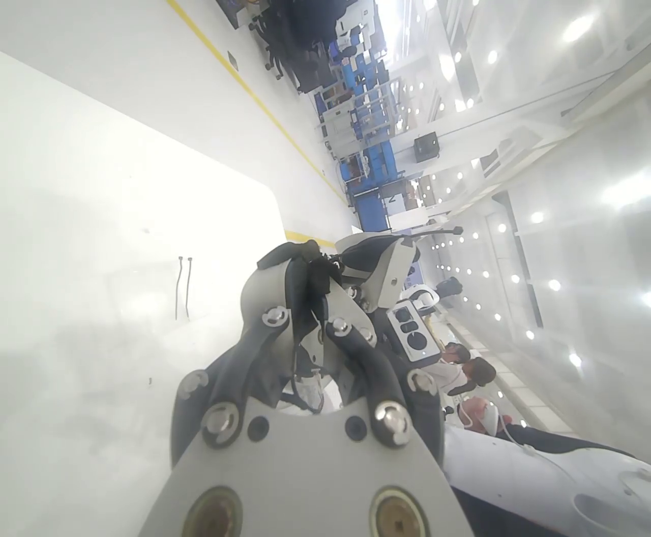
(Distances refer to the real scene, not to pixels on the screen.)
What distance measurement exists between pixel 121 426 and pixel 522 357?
7.650 metres

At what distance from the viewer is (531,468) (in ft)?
1.191

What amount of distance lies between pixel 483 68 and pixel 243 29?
495.5 centimetres

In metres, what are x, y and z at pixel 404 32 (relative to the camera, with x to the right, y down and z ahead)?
(1.981, -5.098, 4.934)

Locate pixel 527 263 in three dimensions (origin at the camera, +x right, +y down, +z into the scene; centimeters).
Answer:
(484.9, -8.7, 513.5)

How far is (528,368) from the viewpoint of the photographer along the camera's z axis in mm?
5274

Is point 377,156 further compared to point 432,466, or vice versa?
point 377,156

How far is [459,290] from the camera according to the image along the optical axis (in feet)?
7.950

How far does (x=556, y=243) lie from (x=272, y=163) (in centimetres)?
558.5

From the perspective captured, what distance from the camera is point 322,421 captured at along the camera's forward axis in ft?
0.206

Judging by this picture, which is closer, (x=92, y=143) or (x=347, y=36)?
(x=92, y=143)

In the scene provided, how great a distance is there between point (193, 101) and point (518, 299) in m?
7.312

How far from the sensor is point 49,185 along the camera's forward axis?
0.818 ft

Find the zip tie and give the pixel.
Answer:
[442,232]

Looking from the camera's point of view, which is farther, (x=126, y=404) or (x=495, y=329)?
(x=495, y=329)

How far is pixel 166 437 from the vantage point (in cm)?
29.6

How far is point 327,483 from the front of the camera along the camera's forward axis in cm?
5.1

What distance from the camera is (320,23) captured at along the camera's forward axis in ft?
9.707
